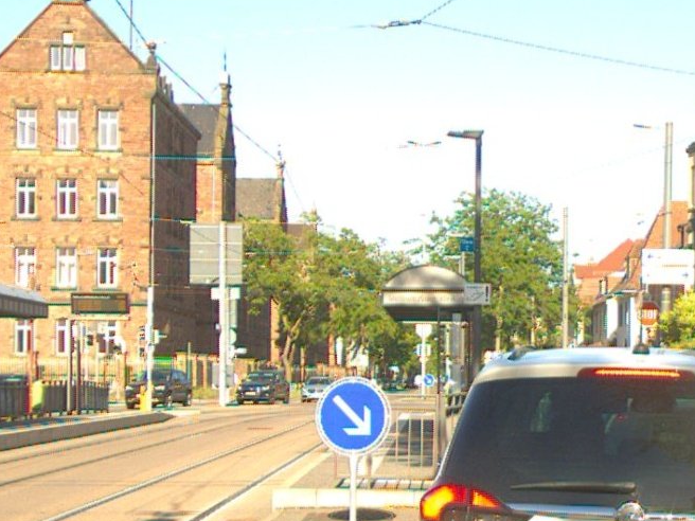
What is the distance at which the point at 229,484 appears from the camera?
78.7 feet

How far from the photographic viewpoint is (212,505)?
20203 millimetres

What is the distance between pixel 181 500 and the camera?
21049mm

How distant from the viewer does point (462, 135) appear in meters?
25.5

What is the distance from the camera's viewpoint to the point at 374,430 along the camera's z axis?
1505cm

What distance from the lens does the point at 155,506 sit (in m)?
19.8

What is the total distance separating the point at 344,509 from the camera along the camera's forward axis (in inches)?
690
